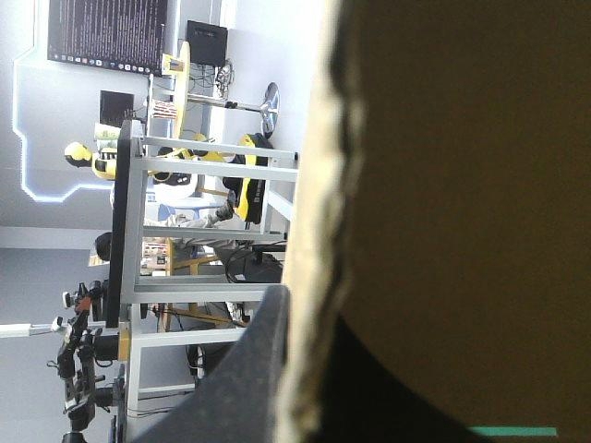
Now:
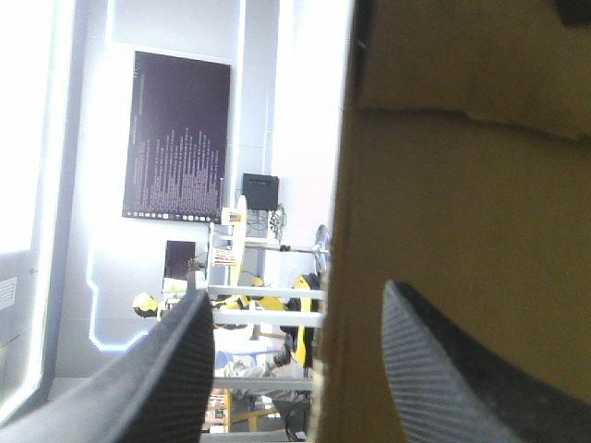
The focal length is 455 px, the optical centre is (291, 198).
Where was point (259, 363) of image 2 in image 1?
[202, 216]
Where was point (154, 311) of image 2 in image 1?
[88, 161]
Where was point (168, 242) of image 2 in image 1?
[102, 92]
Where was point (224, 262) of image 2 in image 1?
[165, 114]
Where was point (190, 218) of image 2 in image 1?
[127, 67]
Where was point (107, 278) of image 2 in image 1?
[36, 127]
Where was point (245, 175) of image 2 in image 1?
[189, 23]
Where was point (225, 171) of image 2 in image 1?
[167, 16]
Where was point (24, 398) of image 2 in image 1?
out of view
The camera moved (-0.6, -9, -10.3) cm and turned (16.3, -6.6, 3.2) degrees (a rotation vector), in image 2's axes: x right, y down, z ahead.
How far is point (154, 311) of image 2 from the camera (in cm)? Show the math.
Match in image 1: (88, 161)
Lens distortion: small
With the camera's turn undone = (88, 161) rotated by (-16.3, 6.6, -3.2) degrees = (147, 301)
Parallax in y = 301 − 311 = -10 px
Pixels from centre = 301 − 198 = 103 px
Depth = (focal length × move down − pixels from centre × move ahead) / parallax = (455 × (-9) − 103 × (-10.3)) / (-10) = (-4095 − (-1060.9)) / (-10) = -3034.1 / (-10) = 303.4 cm
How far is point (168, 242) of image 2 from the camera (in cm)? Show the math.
Match in image 1: (102, 92)
Lens distortion: small
With the camera's turn undone = (102, 92) rotated by (-16.3, 6.6, -3.2) degrees = (163, 234)
Parallax in y = 234 − 242 = -8 px, too small to triangulate
Estimated depth ≈ 487.6 cm
